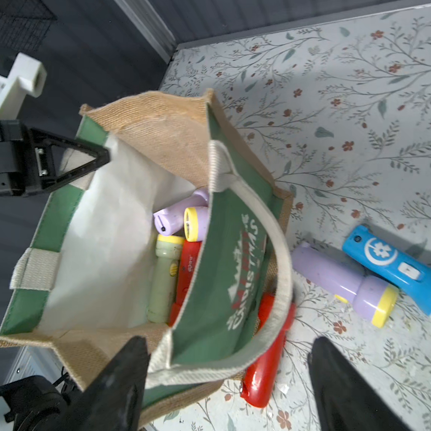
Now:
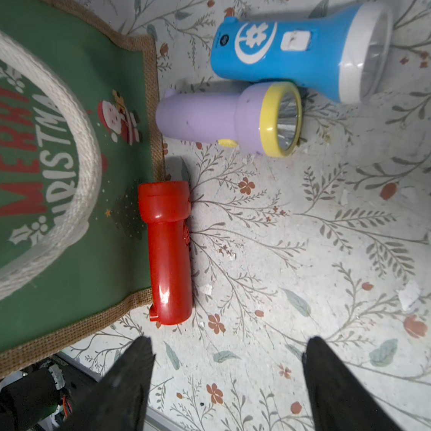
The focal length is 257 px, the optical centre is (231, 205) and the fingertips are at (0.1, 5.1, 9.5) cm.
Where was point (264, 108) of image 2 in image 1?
[383, 299]
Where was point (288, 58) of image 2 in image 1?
[402, 276]
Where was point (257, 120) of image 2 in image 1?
[375, 303]
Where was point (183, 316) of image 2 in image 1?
[263, 402]
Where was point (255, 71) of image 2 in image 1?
[375, 267]
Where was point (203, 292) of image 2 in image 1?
[280, 389]
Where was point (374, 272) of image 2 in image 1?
out of view
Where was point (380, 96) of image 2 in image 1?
out of view
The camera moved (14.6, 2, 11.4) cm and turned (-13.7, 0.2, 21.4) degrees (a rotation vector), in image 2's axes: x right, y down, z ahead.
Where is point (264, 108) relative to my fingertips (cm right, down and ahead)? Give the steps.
Same point in image 1: (383, 299)
Lens distortion: small
With the camera's turn undone = (383, 299) rotated by (13.7, -0.2, -21.4) degrees = (389, 177)
Parallax in x = 389 - 264 = 125 px
Pixels from centre = 389 - 231 = 158 px
Depth = (focal length · move right - pixels from centre · move ahead) / parallax = (257 · 14.6 - 158 · 11.4) / 125 = (3752.2 - 1801.2) / 125 = 1951 / 125 = 15.6 cm
Right of the camera ≈ 2.0 cm
Down from the camera ≈ -5.5 cm
From the fingertips = (right, down, depth) - fingertips = (2.0, -5.5, 15.6) - (0.1, 5.1, 9.5) = (1.9, -10.6, 6.1) cm
Would the fingertips close on that exact spot? no
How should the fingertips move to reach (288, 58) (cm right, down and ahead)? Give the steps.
Same point in image 1: (402, 276)
Lens distortion: small
With the camera's turn undone = (402, 276) rotated by (13.7, -0.2, -21.4) degrees = (402, 148)
Parallax in x = 402 - 288 = 114 px
Pixels from centre = 402 - 231 = 171 px
Depth = (focal length · move right - pixels from centre · move ahead) / parallax = (257 · 14.6 - 171 · 11.4) / 114 = (3752.2 - 1949.4) / 114 = 1802.8 / 114 = 15.8 cm
Right of the camera ≈ 3.6 cm
Down from the camera ≈ -8.5 cm
From the fingertips = (right, down, depth) - fingertips = (3.6, -8.5, 15.8) - (0.1, 5.1, 9.5) = (3.5, -13.6, 6.3) cm
Would the fingertips close on that exact spot? no
